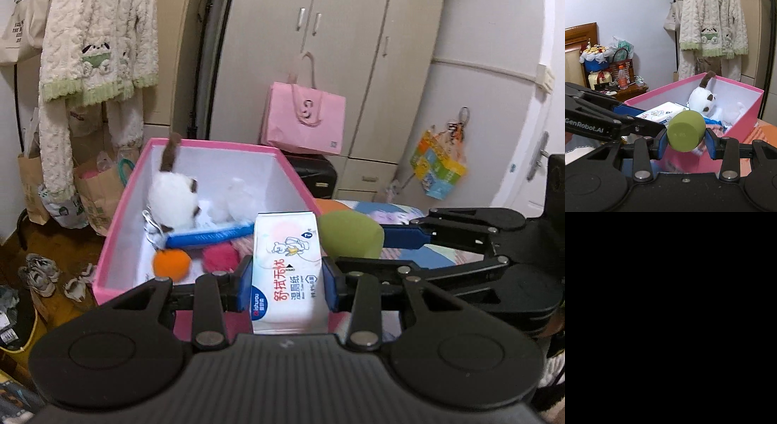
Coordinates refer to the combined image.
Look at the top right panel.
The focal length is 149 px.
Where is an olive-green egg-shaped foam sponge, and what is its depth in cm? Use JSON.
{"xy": [685, 133], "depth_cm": 12.4}
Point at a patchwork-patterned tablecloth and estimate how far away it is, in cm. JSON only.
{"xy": [772, 138], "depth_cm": 33.9}
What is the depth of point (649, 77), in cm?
145.8
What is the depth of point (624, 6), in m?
1.040
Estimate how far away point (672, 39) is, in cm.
144.9
